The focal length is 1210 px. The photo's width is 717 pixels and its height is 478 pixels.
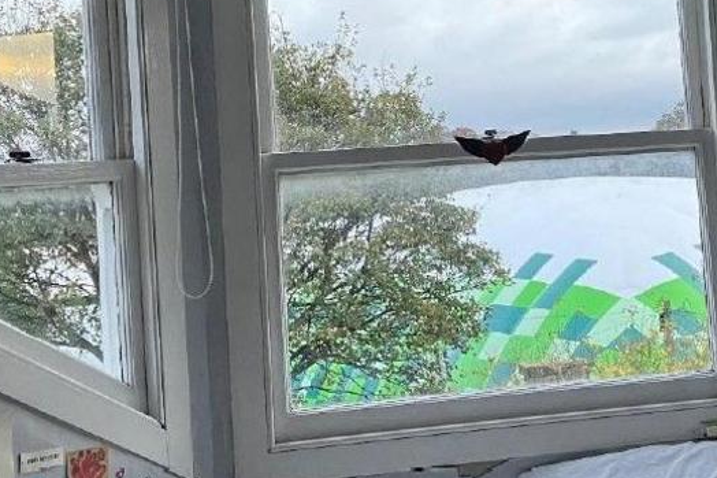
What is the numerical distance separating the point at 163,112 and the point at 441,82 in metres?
0.67

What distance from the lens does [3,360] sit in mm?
2457

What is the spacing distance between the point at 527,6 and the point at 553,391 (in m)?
0.95

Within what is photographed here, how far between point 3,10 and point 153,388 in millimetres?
868

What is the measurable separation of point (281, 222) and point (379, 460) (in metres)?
0.61

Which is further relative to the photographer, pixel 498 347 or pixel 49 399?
pixel 498 347

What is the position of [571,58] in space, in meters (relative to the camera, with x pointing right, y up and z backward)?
(0.53, 0.45, -2.94)

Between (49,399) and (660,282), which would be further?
(660,282)

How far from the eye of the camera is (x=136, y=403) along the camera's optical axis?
2758mm

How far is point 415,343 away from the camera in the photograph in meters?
2.95

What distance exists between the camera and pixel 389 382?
2952 millimetres

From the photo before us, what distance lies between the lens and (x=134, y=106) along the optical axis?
2737 mm

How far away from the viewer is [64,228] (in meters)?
2.69

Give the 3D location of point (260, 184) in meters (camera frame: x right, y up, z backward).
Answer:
(-0.23, 0.13, -2.87)

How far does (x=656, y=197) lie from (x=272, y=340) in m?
1.01

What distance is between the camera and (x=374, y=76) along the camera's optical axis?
2.92m

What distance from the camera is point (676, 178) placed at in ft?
9.73

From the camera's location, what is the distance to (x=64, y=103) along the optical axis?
2698mm

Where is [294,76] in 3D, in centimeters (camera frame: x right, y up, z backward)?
(-15, 39, -291)

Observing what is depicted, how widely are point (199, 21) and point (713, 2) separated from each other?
4.07 feet
